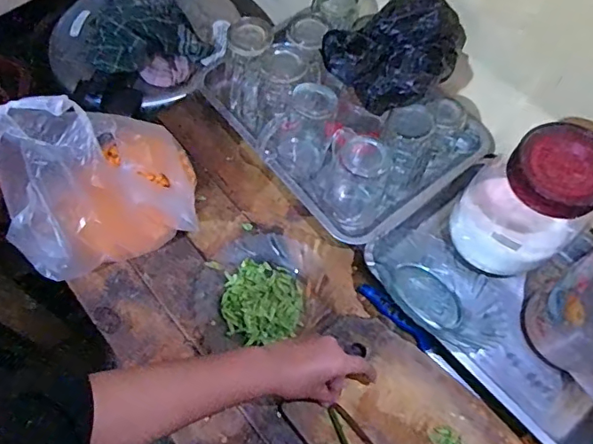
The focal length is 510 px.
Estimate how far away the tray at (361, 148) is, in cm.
74.4
